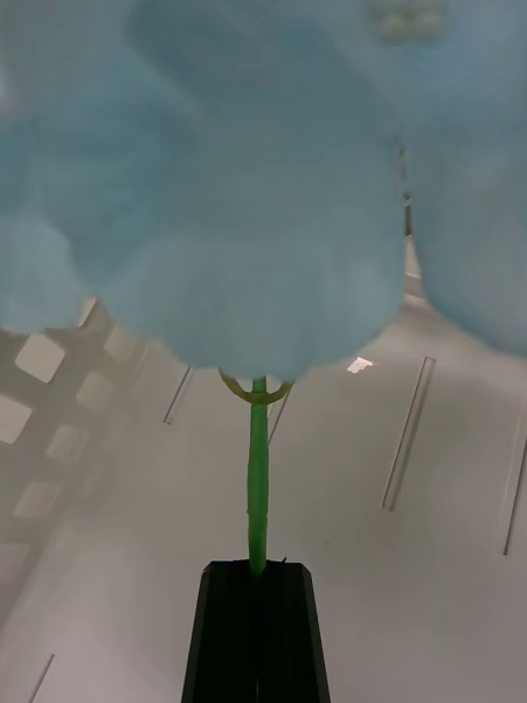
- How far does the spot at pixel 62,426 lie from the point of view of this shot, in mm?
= 192
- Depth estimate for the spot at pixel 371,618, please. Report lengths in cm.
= 18.3
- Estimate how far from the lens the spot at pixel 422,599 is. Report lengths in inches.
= 7.2
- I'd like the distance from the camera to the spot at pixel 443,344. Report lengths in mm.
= 223
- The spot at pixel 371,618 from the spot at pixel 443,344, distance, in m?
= 0.125
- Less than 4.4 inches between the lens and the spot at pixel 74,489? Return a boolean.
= False
